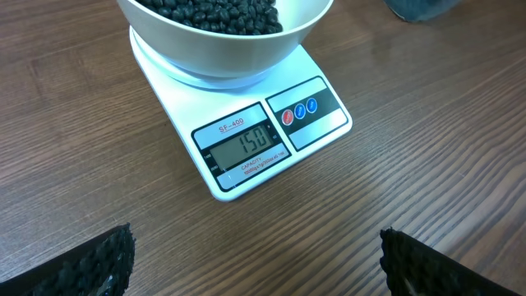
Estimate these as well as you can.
<question>Relative to my fingertips, how far to the side is the display seen at <249, 143>? (Unit: inches) Tell me briefly.</question>
<answer>About 0.4 in to the left, I think.</answer>
<question>how far ahead of the gripper tips is the display seen at <249, 143> along its axis
(Unit: inches) Tell me briefly.</question>
<answer>Around 5.2 in forward.</answer>
